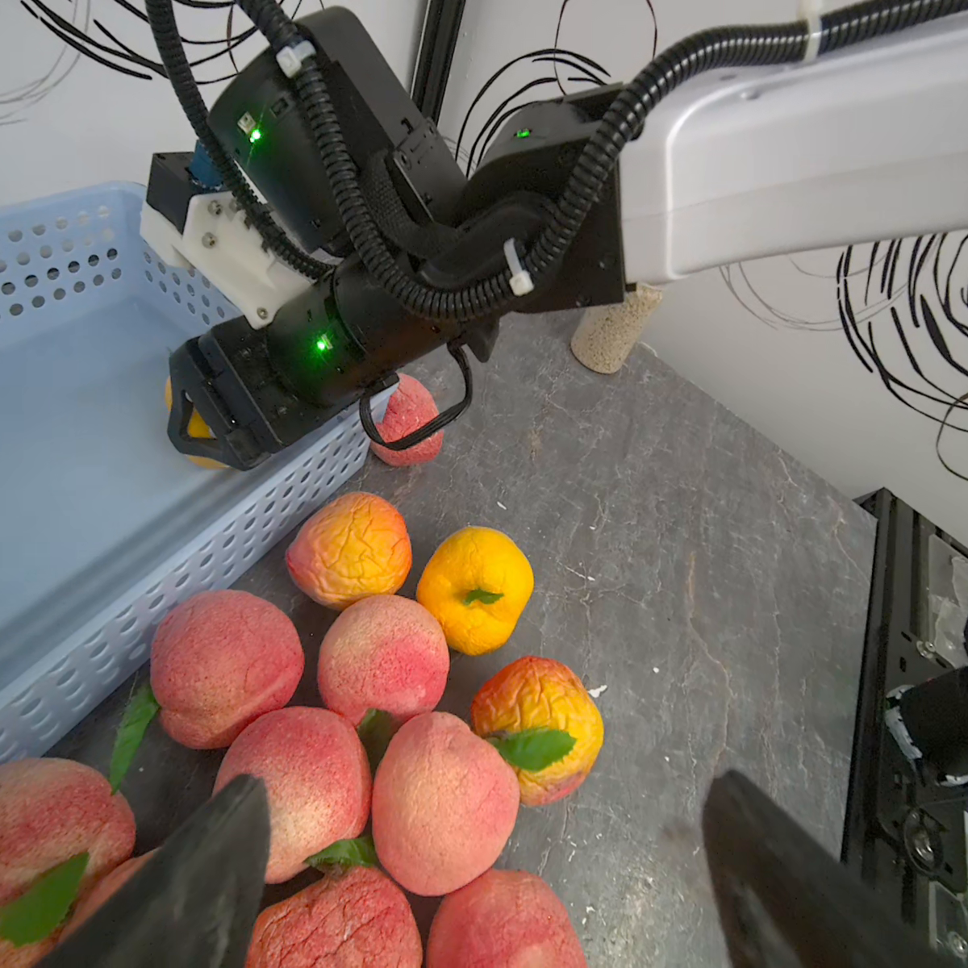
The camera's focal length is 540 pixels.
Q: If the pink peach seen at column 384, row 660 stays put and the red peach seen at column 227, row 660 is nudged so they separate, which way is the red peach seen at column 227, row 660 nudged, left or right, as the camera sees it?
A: Left.
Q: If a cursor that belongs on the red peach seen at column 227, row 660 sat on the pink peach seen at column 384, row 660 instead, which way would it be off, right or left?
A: Right.
